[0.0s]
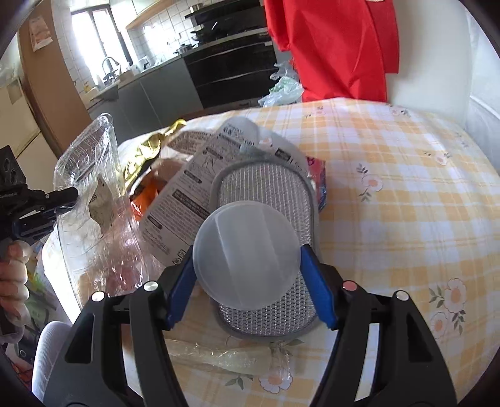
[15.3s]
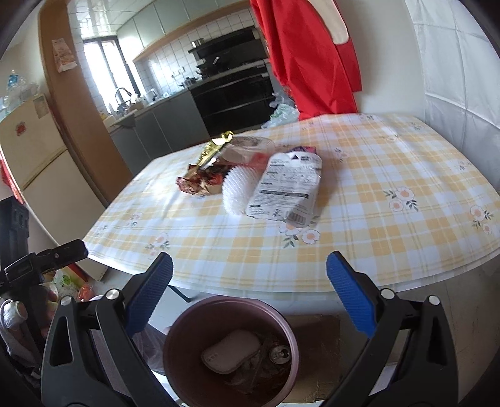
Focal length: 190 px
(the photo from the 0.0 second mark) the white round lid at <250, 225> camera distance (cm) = 10.9
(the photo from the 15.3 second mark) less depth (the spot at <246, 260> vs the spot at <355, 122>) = spot at <246, 260>
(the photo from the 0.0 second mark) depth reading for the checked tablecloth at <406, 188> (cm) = 18.8
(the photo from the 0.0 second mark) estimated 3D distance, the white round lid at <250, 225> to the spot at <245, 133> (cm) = 12.2
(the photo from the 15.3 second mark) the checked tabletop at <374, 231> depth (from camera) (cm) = 23.2
